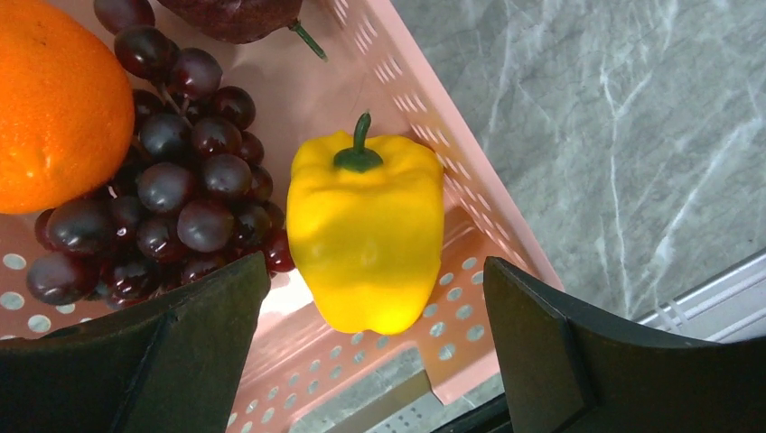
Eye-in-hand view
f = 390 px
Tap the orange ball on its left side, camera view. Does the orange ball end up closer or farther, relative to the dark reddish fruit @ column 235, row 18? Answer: Closer.
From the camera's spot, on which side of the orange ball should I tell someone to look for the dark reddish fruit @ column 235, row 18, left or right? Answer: Right.
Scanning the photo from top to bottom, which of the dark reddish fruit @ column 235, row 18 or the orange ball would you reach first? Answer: The dark reddish fruit.
